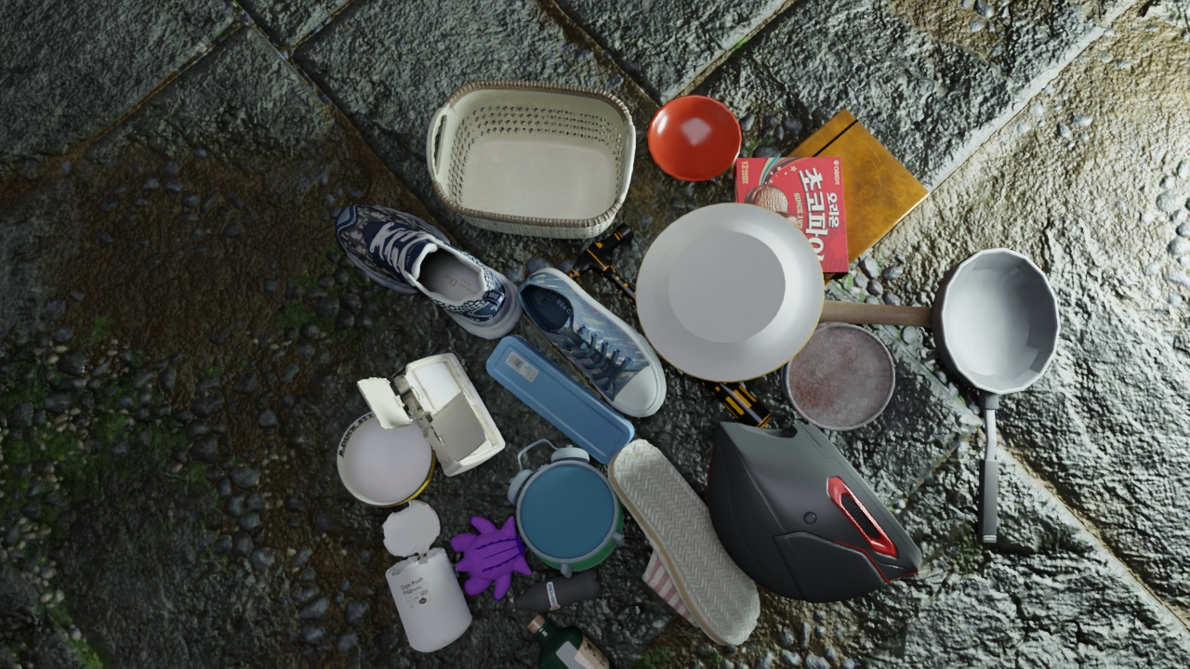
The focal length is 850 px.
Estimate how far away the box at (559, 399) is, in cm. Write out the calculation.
Opposite edges: (495, 347), (623, 447)
Real size across the view: about 20.5 cm
Size in the image = sqrt((623 - 495)^2 + (447 - 347)^2) = 162 px
Distance = focal length * real size / size in the image = 850 * 20.5 / 162 = 107.6 cm
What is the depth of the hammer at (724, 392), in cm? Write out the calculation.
Opposite edges: (581, 250), (771, 412)
Real size across the view: about 31.6 cm
Size in the image = sqrt((771 - 581)^2 + (412 - 250)^2) = 250 px
Distance = focal length * real size / size in the image = 850 * 31.6 / 250 = 107.4 cm
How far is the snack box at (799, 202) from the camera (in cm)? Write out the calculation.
Opposite edges: (828, 157), (829, 278)
Real size across the view: about 15.5 cm
Size in the image = sqrt((829 - 828)^2 + (278 - 157)^2) = 121 px
Distance = focal length * real size / size in the image = 850 * 15.5 / 121 = 108.9 cm
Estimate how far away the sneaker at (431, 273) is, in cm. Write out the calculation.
Opposite edges: (336, 218), (520, 318)
Real size across the view: about 25.9 cm
Size in the image = sqrt((520 - 336)^2 + (318 - 218)^2) = 209 px
Distance = focal length * real size / size in the image = 850 * 25.9 / 209 = 105.3 cm
